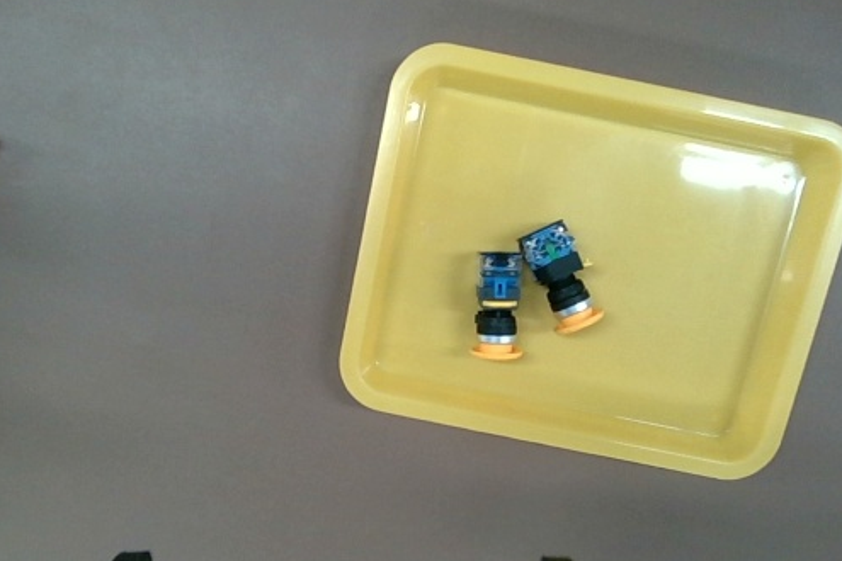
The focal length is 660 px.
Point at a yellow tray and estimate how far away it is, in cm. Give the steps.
Pixel: (708, 204)
Opposite edges: (366, 217), (820, 308)
Span in the image = sqrt((820 - 366)^2 + (308 - 217)^2) = 463 px
Actual span ≈ 33.2 cm
Depth = focal length * actual span / span in the image = 660 * 33.2 / 463 = 47.3 cm
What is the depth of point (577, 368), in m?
0.508
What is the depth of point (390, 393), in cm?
49.3
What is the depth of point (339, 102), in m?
0.485
